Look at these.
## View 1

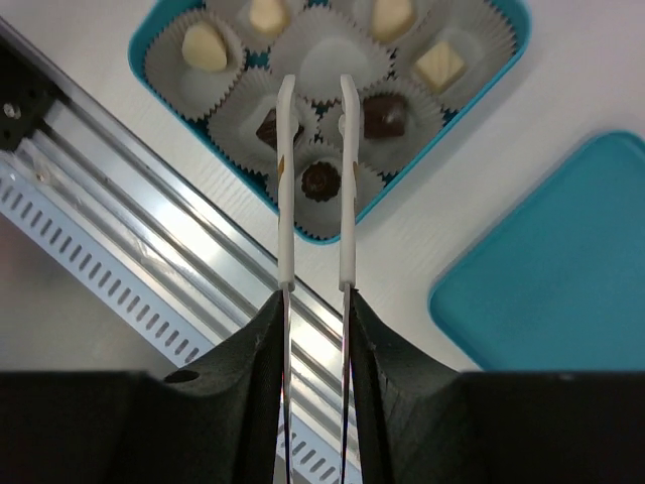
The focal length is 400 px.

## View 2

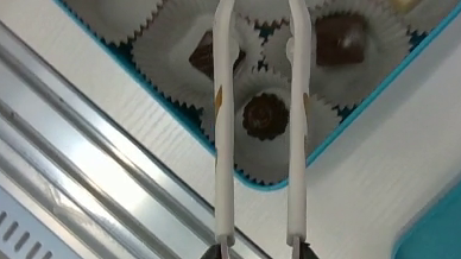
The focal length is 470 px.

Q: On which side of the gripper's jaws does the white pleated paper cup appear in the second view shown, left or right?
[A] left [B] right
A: [A]
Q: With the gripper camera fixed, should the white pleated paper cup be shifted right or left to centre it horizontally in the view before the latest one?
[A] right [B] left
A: [A]
